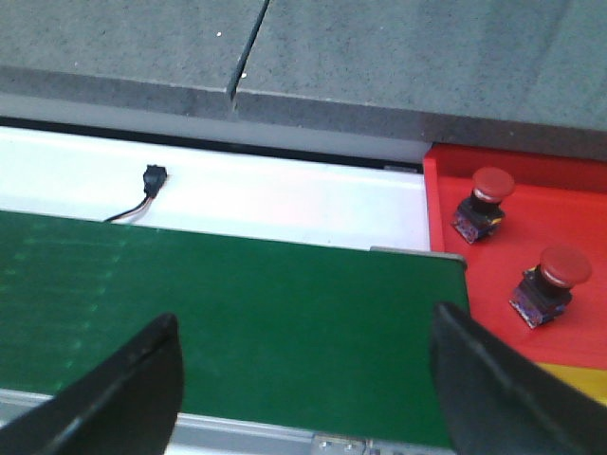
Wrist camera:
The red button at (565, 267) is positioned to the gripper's right.
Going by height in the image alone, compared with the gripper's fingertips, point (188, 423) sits lower.
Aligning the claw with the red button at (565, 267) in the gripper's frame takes 20.6 cm right and 9.9 cm down.
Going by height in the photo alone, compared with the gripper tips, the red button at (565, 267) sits higher.
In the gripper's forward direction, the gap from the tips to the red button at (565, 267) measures 24.0 cm.
